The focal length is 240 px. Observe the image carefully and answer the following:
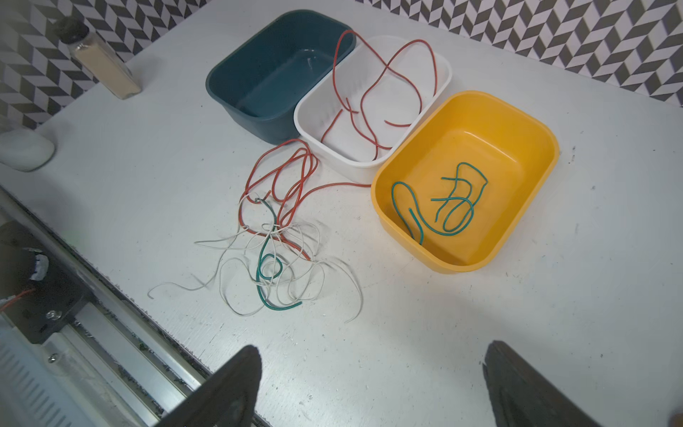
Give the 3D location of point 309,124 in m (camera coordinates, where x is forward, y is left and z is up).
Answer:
(0.380, 0.082, 0.144)

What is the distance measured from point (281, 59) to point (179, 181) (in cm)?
30.0

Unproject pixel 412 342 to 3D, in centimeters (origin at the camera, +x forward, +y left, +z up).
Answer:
(28.0, -5.9, -13.3)

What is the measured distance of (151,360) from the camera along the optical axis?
29.4 centimetres

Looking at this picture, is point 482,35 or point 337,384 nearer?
point 337,384

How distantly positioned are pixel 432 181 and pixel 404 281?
0.154m

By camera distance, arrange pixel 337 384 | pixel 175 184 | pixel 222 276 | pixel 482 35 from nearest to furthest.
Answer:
pixel 337 384 → pixel 222 276 → pixel 175 184 → pixel 482 35

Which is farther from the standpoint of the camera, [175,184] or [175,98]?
[175,98]

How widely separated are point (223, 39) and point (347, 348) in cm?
71.3

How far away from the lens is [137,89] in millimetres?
489

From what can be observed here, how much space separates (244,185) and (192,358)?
0.238 metres

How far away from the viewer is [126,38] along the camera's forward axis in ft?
1.709

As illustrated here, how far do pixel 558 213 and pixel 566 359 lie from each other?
18.2 cm

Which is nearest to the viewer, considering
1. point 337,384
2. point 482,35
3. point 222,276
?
point 337,384

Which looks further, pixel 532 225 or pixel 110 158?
pixel 110 158

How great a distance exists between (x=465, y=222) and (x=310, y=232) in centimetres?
22.4

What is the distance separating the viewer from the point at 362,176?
13.49 inches

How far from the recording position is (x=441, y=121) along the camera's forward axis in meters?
0.360

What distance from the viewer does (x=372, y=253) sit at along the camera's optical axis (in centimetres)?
33.4

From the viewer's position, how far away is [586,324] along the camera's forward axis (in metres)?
0.273

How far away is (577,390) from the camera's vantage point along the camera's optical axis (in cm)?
24.6

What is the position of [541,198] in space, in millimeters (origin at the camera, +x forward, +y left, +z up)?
(353, -264, 31)

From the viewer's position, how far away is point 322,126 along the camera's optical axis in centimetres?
40.5
